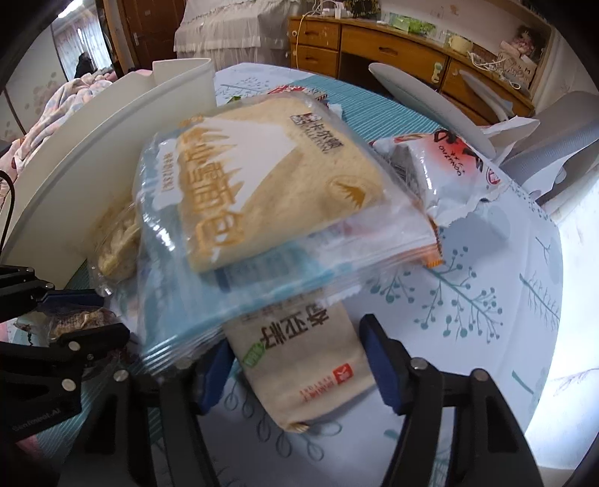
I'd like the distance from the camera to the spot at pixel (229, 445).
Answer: 9.4 cm
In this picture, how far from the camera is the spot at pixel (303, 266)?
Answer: 8.5 cm
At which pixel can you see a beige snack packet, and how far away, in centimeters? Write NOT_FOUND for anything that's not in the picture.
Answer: (303, 360), 9.7 cm
